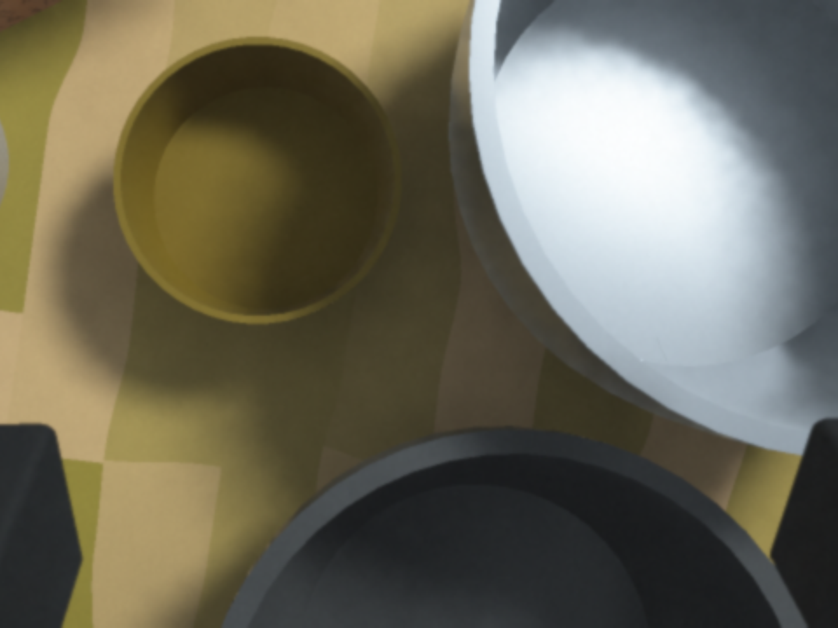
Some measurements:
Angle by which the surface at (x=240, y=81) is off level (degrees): 80
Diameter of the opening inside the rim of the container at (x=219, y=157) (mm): 56
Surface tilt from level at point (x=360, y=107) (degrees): 85
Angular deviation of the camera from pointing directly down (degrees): 6
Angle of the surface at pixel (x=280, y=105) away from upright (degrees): 90
